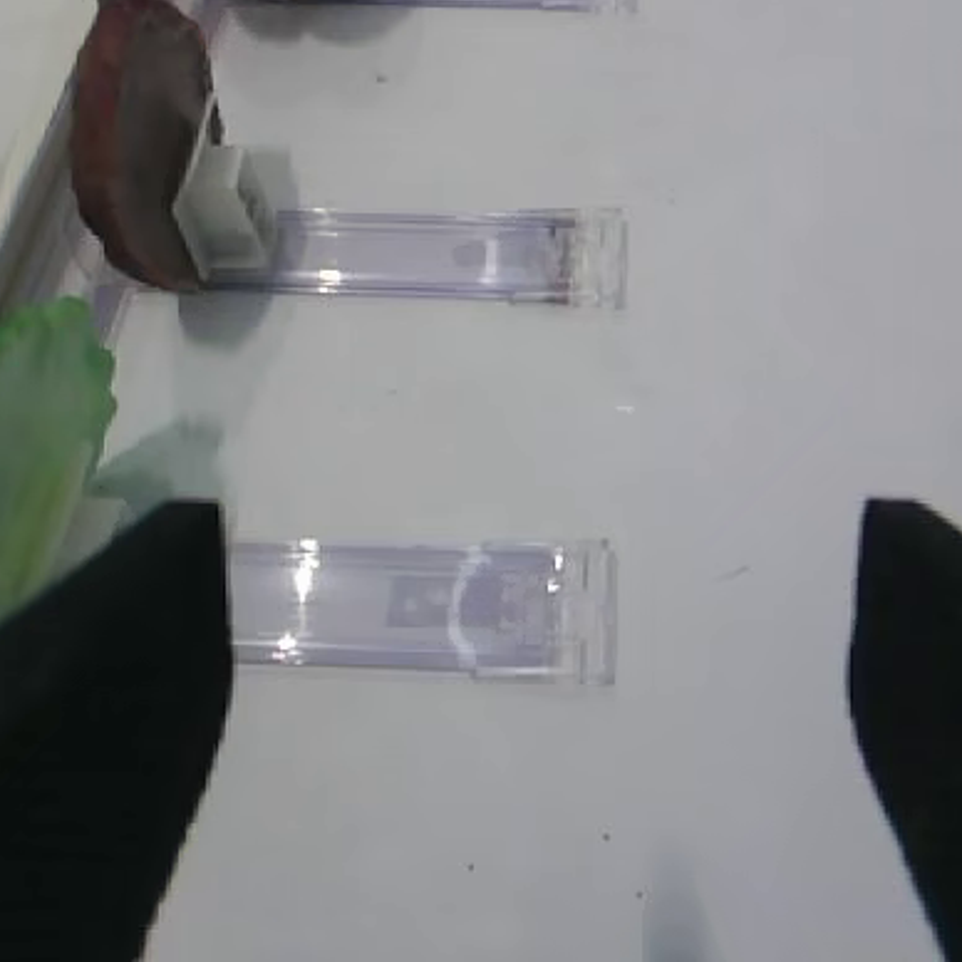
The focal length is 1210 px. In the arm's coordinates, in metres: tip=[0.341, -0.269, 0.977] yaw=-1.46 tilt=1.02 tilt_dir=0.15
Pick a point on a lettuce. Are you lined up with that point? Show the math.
Lettuce: at (3, 479)
Spot straight below the gripper: (574, 950)
Offset right in the image ≈ -0.125 m
Offset up in the image ≈ 0.082 m
Image right, in the arm's axes = (cos(yaw), sin(yaw)) = (cos(-1.46), sin(-1.46)) = (0.111, -0.994)
Image up, in the arm's axes = (-sin(yaw), cos(yaw)) = (0.994, 0.111)
Move = offset right × image right + offset up × image up = -0.125 × (0.111, -0.994) + 0.082 × (0.994, 0.111) = (0.068, 0.133) m
New position = tip + move = (0.341, -0.269) + (0.068, 0.133) = (0.409, -0.136) m
Length of the move = √(0.068² + 0.133²) = 0.149 m
Lined up (within 0.02 m)? 0.149 ≥ 0.02, so no
